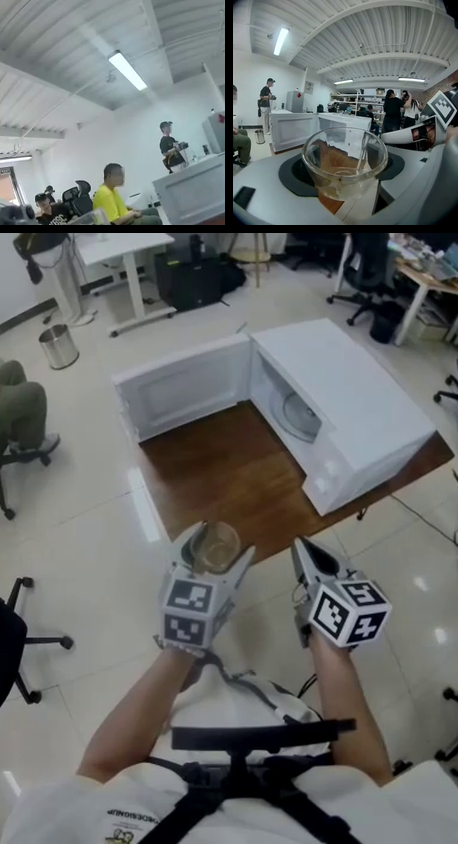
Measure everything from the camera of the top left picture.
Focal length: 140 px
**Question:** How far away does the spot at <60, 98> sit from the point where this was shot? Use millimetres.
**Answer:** ~3275 mm

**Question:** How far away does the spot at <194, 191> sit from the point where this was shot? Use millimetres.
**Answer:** ~435 mm

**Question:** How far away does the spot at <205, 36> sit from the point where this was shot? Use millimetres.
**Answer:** ~2379 mm

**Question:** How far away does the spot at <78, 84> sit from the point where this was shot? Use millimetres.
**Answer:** ~3071 mm

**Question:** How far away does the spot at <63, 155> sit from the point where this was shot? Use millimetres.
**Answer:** ~4625 mm

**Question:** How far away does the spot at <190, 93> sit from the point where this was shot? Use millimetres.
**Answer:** ~3118 mm

